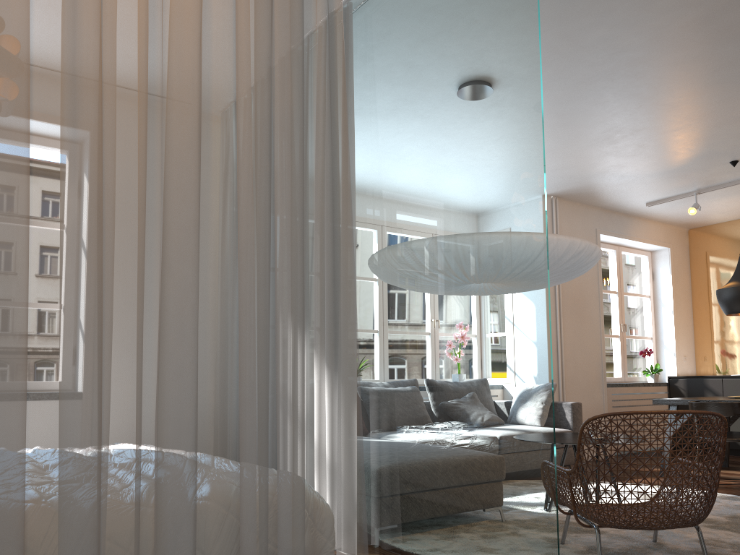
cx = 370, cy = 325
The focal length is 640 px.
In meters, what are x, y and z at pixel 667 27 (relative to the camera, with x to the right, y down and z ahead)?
(1.65, -1.65, 3.54)

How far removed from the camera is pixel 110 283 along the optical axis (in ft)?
4.49

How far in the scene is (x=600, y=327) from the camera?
23.2 feet

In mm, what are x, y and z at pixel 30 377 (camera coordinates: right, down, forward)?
(-679, 104, 1279)

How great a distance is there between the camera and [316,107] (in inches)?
68.5

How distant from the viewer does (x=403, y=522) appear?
2827mm

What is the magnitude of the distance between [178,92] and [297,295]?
0.55 meters

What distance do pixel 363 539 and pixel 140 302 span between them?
832mm

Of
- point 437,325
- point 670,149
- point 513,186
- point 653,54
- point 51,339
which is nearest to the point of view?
point 51,339

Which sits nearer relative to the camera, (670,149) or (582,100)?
(582,100)

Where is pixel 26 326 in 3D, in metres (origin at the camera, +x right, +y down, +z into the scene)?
(-0.68, 0.00, 1.26)

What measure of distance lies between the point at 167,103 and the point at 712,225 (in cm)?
817

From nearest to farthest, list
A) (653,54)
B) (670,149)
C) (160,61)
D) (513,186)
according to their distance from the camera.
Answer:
1. (160,61)
2. (513,186)
3. (653,54)
4. (670,149)

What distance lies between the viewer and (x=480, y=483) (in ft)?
8.04

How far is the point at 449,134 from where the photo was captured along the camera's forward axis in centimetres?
269

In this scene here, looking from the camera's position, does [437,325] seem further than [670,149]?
No

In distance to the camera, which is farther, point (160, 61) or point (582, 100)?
point (582, 100)

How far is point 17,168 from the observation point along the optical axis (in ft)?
4.15

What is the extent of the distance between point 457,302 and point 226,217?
1.26 m

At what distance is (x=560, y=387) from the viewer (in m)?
6.56

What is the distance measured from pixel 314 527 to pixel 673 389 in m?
7.11

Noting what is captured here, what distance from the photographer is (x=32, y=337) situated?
1.29 m

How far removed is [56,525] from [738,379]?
7.45 meters
